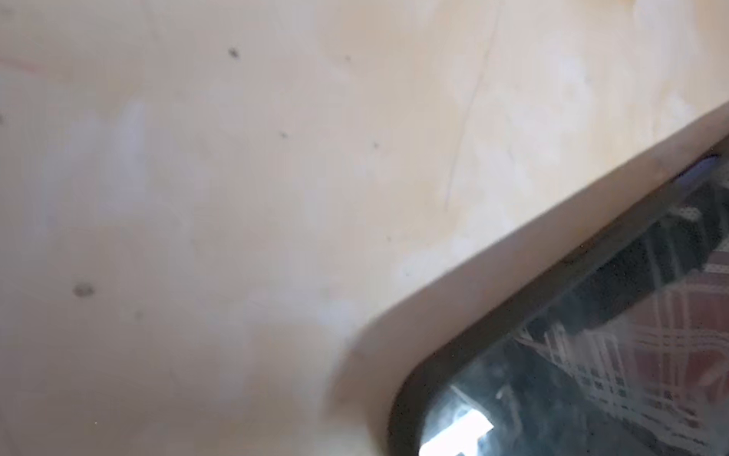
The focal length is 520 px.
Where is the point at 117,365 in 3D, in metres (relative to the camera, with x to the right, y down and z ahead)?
(-0.033, 0.018, 0.078)

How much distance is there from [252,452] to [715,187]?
11.8 centimetres

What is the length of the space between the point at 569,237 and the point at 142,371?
8.2cm

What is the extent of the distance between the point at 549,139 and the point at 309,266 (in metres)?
0.056

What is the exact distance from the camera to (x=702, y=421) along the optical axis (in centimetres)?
11.6

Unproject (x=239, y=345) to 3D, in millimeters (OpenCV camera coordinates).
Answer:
(-18, 17, 84)

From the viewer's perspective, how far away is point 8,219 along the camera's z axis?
0.074 meters

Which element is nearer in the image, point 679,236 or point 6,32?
point 6,32

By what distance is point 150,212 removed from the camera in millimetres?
79

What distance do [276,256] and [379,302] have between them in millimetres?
19

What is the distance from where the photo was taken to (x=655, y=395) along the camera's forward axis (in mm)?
108

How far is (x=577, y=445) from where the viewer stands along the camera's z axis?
0.325 ft

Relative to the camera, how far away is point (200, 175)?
0.081 metres

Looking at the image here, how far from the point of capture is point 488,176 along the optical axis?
0.099 m

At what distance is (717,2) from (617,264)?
0.079 meters

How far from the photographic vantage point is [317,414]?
0.089 metres

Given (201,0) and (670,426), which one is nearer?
(201,0)

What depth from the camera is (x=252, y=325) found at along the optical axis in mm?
85

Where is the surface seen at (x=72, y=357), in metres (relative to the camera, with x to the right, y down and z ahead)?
(-0.037, 0.016, 0.077)

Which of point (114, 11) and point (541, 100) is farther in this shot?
point (541, 100)
